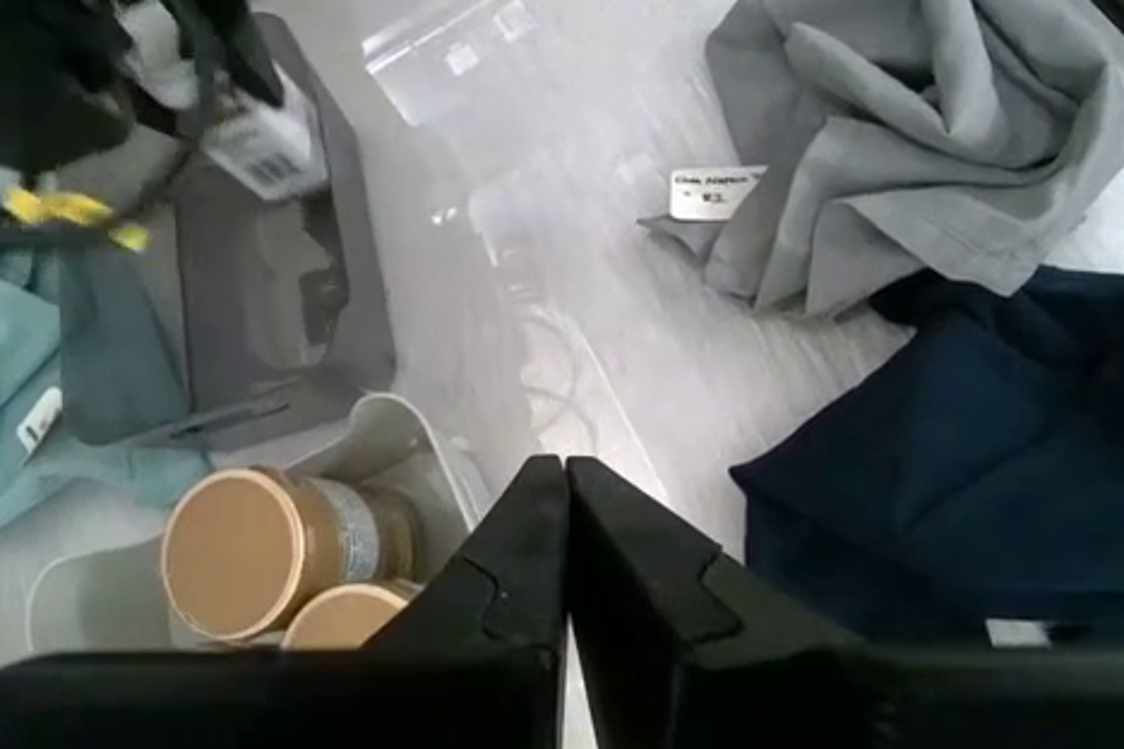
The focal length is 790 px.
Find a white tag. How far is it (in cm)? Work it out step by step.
Pixel: (709, 188)
Edges: (671, 193), (748, 193)
Size in pixels = 748 - 671 = 77 px
True size ≈ 3.5 cm
Distance = focal length * true size / size in pixels = 790 * 3.5 / 77 = 35.9 cm
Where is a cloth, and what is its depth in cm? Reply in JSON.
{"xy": [923, 97], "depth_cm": 29.5}
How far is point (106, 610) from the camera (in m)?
0.357
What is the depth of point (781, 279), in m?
0.325
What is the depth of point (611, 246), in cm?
38.4
